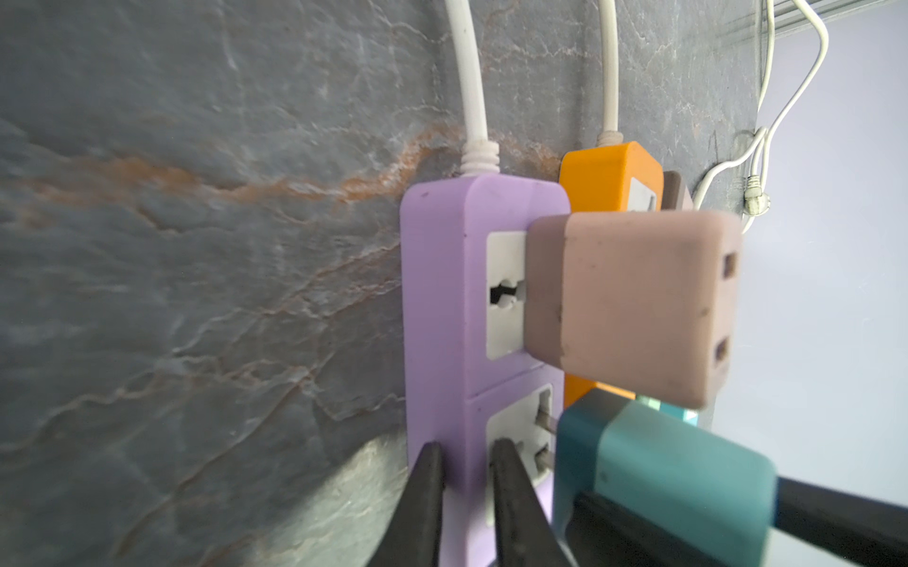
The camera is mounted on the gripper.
Q: Which appears later when sweeping across the photo from left to right, the beige plug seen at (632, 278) or the purple power strip?
A: the beige plug
Q: After a left-right flip of the picture, where would the purple power strip sit relative to the beige plug: left or right?
A: right
